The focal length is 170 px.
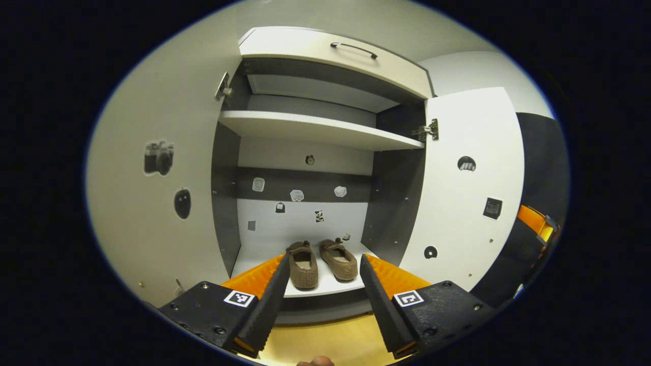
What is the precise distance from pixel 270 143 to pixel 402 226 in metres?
0.494

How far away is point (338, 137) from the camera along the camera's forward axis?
0.382 m

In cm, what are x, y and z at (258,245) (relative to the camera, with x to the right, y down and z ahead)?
(-24.7, 25.3, 52.8)

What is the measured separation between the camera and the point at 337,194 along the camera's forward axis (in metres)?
0.583

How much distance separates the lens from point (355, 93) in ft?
1.279

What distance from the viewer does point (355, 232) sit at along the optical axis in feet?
2.098

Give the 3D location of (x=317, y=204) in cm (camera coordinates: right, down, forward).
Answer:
(-2.8, 7.9, 56.9)

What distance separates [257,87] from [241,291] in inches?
20.57

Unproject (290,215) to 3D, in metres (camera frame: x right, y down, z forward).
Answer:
(-0.122, 0.122, 0.548)

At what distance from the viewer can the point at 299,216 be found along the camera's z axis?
55.8 cm

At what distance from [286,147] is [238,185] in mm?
212

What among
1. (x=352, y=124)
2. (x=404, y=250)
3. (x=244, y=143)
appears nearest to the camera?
(x=352, y=124)

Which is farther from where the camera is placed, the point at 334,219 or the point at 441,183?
the point at 334,219

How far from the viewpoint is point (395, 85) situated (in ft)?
0.946

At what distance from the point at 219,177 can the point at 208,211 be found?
11.7 cm

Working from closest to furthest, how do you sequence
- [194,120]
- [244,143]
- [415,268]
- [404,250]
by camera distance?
[194,120]
[415,268]
[404,250]
[244,143]

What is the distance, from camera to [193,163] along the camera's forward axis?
0.152 meters

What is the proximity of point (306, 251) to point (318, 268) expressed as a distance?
72 mm

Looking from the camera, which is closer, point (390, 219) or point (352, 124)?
point (352, 124)

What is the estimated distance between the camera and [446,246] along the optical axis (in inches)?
10.14

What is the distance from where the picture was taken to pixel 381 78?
27.3cm

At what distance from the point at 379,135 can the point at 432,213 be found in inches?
9.25
